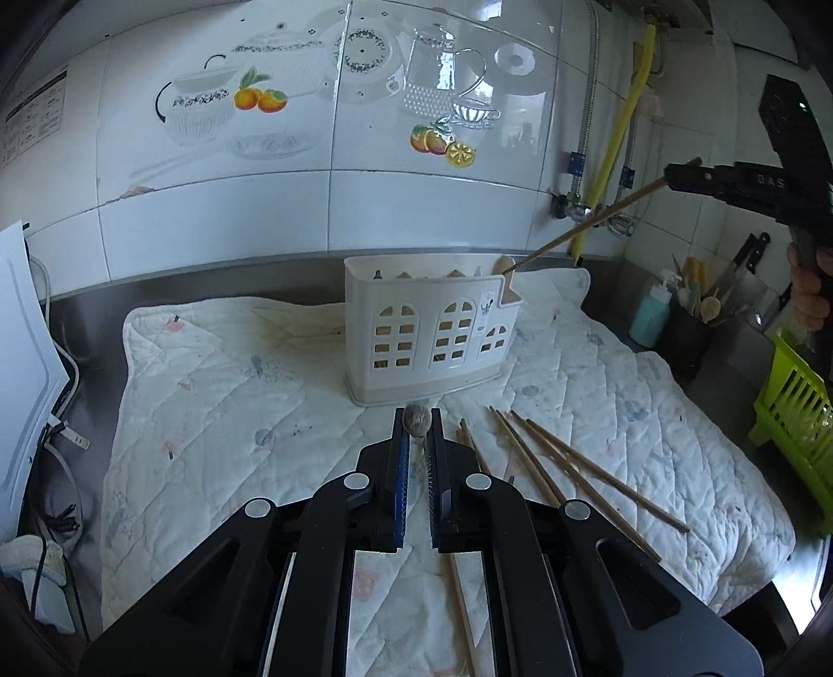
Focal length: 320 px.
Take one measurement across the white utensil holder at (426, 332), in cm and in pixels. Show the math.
Actual size ≈ 15.6 cm
Opposite edges: (432, 254), (435, 395)
Size in the image = √((435 - 432)² + (395 - 254)²) = 141 px
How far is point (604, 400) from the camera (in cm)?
37.6
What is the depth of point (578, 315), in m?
0.588
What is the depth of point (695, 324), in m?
0.432
